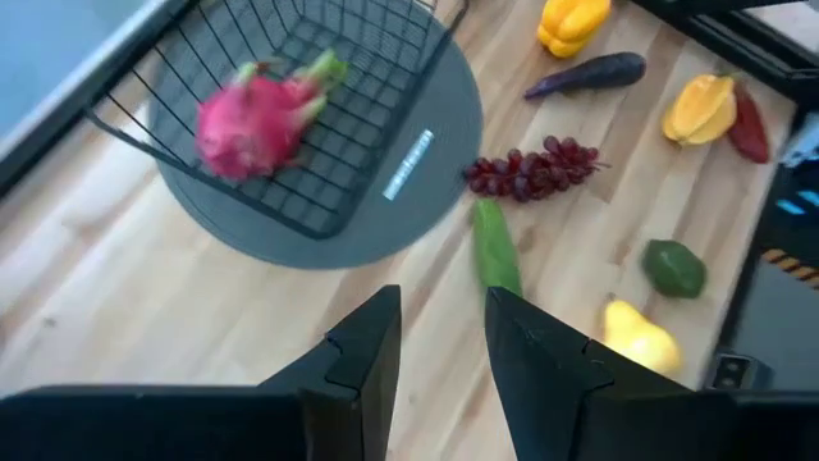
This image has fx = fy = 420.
If the yellow pear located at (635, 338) slid steadily leftward across the picture while the dragon fruit located at (257, 114) stayed put, would their side-to-side gap shrink at first?
=> Yes
Suppose the robot spins its wrist half a turn around the camera's viewing axis. Would the dragon fruit located at (257, 114) then appear left or right of the yellow pear?
=> Right
A scanner reads this picture one horizontal line at a time, beginning with the top line. Which of the yellow pear or the dragon fruit located at (257, 114) does it reach first?
=> The dragon fruit
